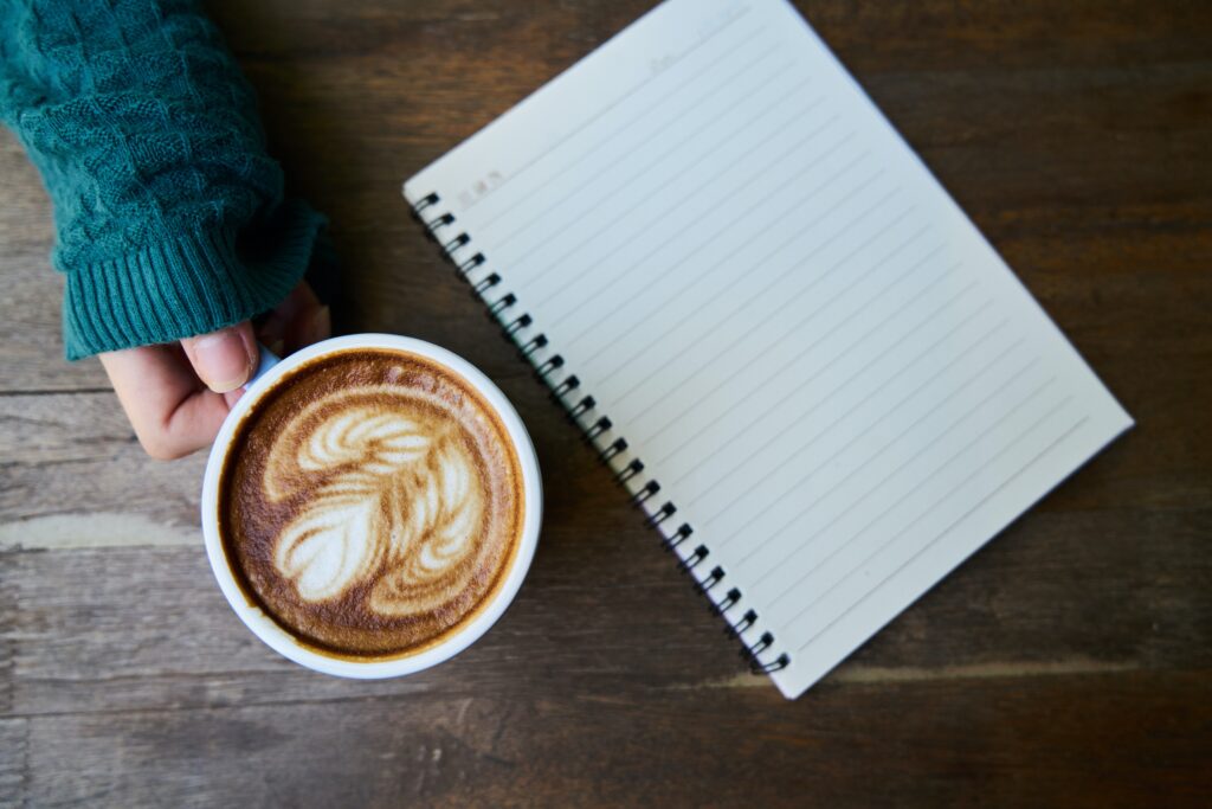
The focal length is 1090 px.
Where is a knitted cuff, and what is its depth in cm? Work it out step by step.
Pixel: (187, 283)
Edges: (63, 326), (324, 222)
Apparent span = √((324 − 63)² + (326 − 222)²) = 281 px
True span ≈ 8.1 cm
Depth = focal length × true span ÷ apparent span = 1090 × 8.1 ÷ 281 = 31.4 cm
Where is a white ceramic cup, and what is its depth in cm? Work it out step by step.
Pixel: (285, 636)
Edges: (270, 646), (478, 371)
Apparent span = √((478 − 270)² + (646 − 371)²) = 345 px
True span ≈ 9.9 cm
Depth = focal length × true span ÷ apparent span = 1090 × 9.9 ÷ 345 = 31.3 cm
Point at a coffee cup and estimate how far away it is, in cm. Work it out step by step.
Pixel: (303, 582)
Edges: (233, 608), (511, 406)
Apparent span = √((511 − 233)² + (608 − 406)²) = 344 px
True span ≈ 10.0 cm
Depth = focal length × true span ÷ apparent span = 1090 × 10.0 ÷ 344 = 31.7 cm
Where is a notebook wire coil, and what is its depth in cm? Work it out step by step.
Pixel: (600, 437)
Edges: (421, 200), (778, 669)
Apparent span = √((778 − 421)² + (669 − 200)²) = 589 px
True span ≈ 20.4 cm
Depth = focal length × true span ÷ apparent span = 1090 × 20.4 ÷ 589 = 37.8 cm
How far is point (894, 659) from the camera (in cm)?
38.4
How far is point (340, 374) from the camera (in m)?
0.325
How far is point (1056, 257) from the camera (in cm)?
39.9
